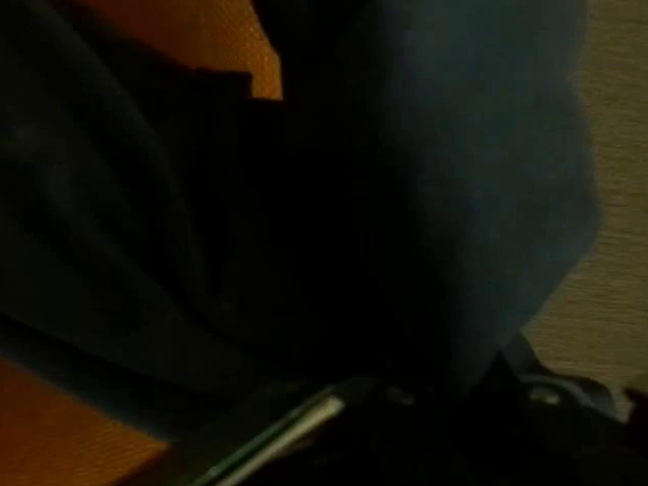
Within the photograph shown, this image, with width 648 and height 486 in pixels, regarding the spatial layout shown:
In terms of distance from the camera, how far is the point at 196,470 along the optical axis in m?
0.10

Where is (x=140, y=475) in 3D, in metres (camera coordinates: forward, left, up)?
(0.101, 0.025, -0.032)

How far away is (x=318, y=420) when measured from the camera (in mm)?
116

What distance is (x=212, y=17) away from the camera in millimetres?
483

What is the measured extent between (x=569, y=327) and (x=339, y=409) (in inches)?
56.69

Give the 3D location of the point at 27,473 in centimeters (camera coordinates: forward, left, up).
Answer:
(59.6, 24.1, -18.7)

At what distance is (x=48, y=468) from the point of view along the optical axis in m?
0.58

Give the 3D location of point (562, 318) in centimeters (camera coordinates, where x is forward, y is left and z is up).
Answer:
(146.8, -46.1, -14.7)

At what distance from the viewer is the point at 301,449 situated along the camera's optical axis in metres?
0.11

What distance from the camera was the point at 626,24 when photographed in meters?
1.41

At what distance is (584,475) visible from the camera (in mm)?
98

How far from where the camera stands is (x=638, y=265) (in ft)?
4.87

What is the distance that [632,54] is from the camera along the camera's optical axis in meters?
1.42
